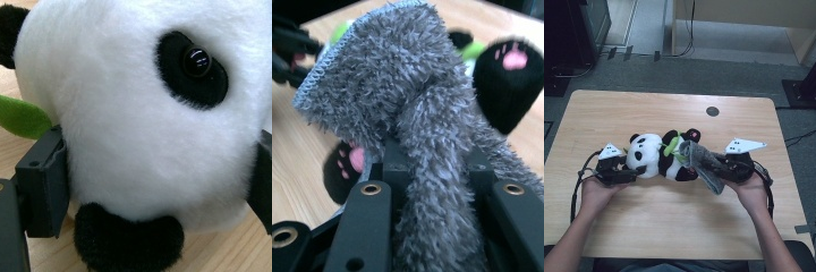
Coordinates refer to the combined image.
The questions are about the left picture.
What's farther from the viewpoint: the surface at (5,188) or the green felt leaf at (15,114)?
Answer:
green felt leaf at (15,114)
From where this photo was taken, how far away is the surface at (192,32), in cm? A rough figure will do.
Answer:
8
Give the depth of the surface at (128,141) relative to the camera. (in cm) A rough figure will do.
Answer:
8
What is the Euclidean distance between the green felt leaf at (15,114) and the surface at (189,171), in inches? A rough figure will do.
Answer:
3
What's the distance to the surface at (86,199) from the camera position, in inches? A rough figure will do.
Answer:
3
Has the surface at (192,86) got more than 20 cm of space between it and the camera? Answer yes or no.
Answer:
no
